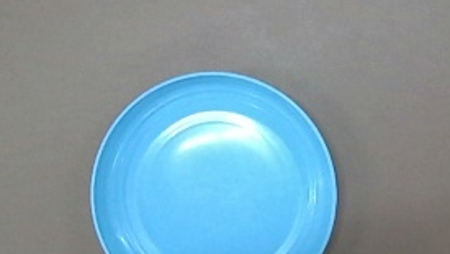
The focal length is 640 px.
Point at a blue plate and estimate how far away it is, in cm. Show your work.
Pixel: (213, 194)
Endpoints: (90, 195), (337, 195)
Apparent size = 337 - 90 = 247 px
Real size: about 19.9 cm
Depth = focal length * real size / apparent size = 640 * 19.9 / 247 = 51.6 cm
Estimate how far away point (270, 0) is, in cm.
52.7
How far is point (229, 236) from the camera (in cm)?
52.4
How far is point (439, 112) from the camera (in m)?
0.523
